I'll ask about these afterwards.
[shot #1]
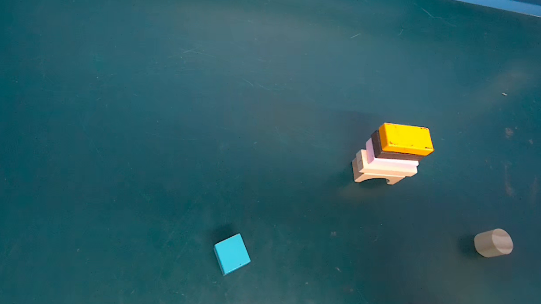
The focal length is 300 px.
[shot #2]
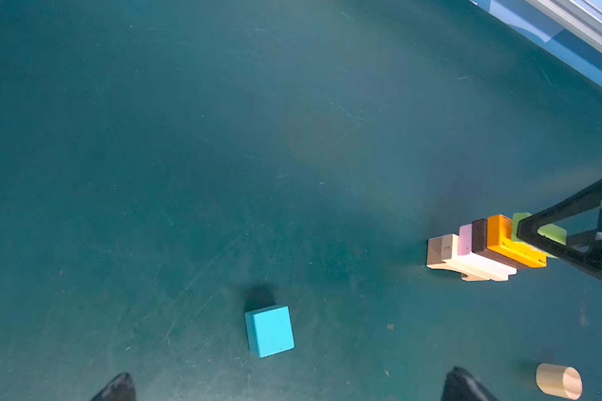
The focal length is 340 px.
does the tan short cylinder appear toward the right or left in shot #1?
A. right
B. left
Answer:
A. right
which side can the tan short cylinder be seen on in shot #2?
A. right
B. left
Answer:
A. right
